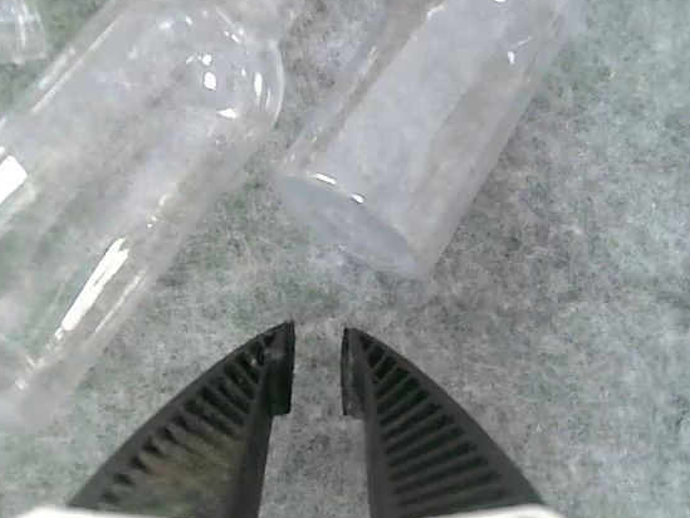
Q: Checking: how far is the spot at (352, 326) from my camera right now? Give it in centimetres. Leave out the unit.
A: 14.4
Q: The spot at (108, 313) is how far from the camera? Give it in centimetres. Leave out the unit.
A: 13.5
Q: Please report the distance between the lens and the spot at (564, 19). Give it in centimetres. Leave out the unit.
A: 16.4
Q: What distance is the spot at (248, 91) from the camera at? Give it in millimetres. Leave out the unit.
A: 147
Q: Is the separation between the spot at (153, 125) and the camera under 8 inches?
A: yes
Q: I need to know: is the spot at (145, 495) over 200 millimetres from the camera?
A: no
